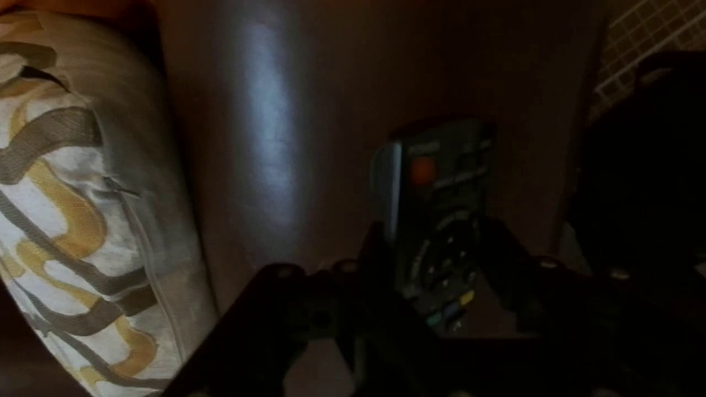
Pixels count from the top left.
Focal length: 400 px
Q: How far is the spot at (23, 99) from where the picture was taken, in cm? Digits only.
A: 23.8
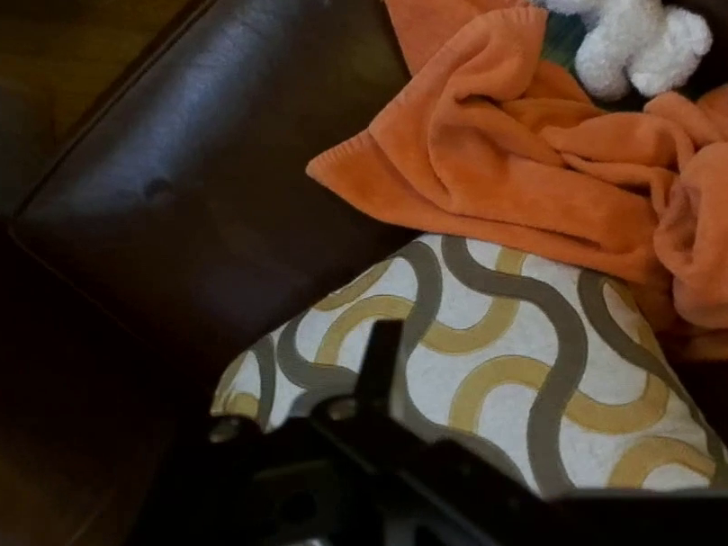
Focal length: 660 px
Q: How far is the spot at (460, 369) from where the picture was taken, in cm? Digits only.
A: 48.7
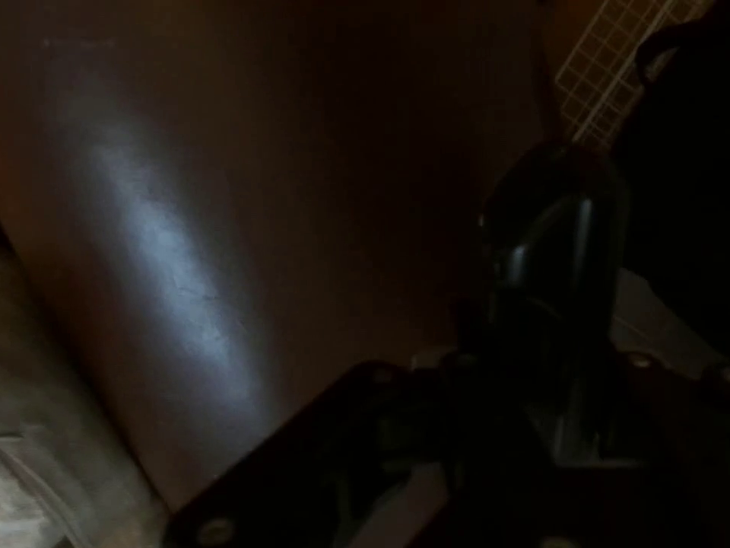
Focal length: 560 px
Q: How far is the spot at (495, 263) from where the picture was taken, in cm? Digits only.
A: 13.0
